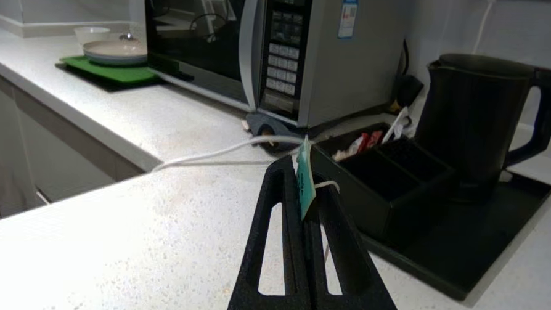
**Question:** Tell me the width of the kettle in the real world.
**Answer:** 184 millimetres

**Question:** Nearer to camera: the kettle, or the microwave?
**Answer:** The kettle

